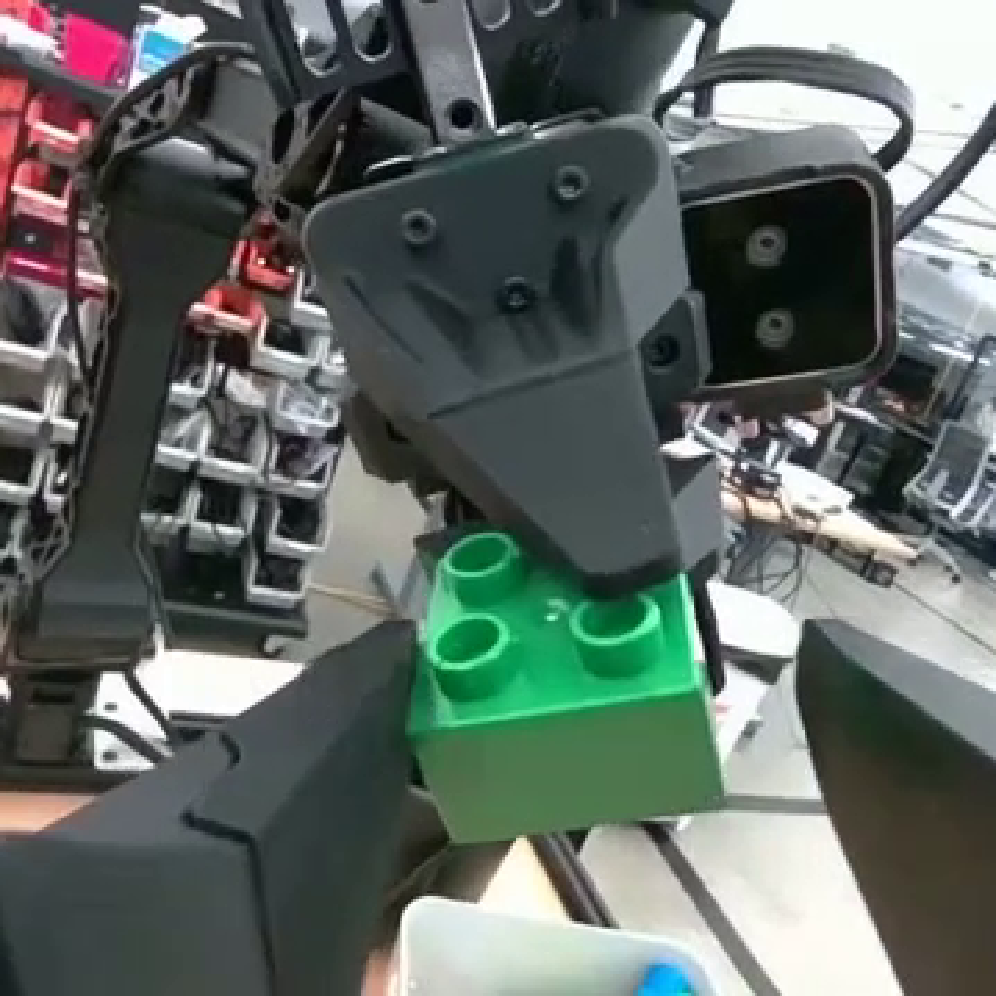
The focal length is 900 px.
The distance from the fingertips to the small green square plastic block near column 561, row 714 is 17 mm.
